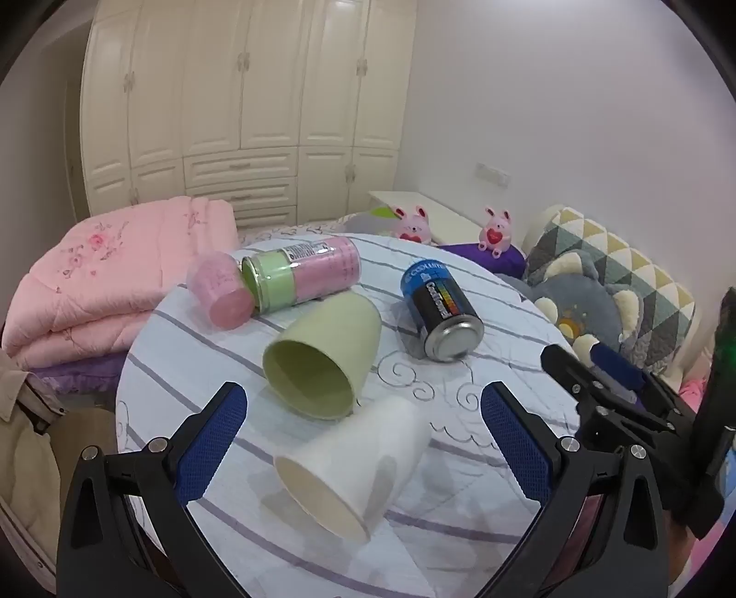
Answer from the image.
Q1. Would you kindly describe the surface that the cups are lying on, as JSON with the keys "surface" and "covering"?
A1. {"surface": "round table", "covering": "white cloth with dark stripes"}

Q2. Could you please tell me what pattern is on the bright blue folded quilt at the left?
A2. The quilt is pink, with flowers.

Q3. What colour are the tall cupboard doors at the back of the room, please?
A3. Cream white

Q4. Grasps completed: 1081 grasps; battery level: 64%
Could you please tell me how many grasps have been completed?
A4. 1081 grasps

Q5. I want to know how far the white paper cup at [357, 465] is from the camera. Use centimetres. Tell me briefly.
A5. 12.9cm from the camera.

